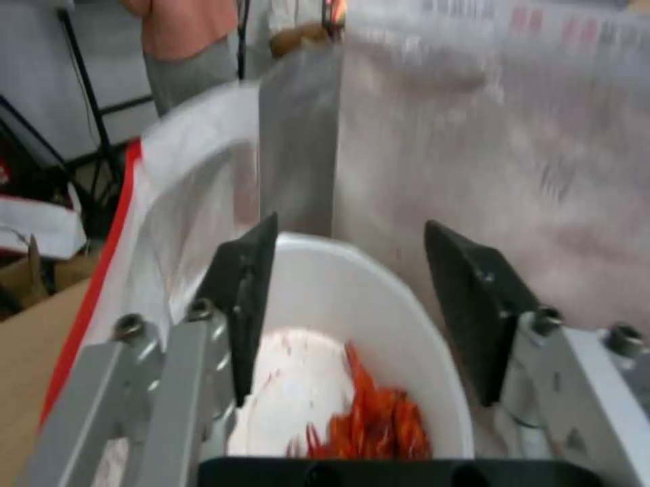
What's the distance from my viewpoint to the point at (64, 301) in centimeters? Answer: 49
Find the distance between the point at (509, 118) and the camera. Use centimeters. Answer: 28
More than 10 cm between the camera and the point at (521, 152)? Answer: yes
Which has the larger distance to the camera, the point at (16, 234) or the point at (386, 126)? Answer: point at (16, 234)
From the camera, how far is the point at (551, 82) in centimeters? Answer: 25
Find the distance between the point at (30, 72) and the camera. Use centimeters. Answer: 207
